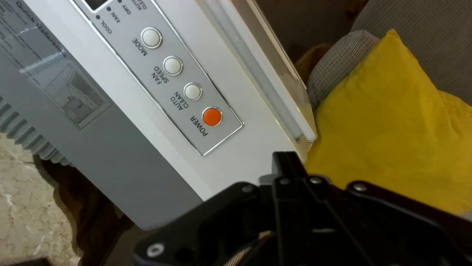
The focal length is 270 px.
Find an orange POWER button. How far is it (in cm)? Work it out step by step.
Position in the image: (212, 113)
Endpoints: (202, 116), (221, 116)
Apparent span = 221 - 202 = 19 px
Actual span ≈ 1.6 cm
Distance from the camera = focal length · actual span / apparent span = 270 · 1.6 / 19 = 22.7 cm
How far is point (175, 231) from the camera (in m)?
0.093
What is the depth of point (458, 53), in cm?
63.6
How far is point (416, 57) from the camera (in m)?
0.643
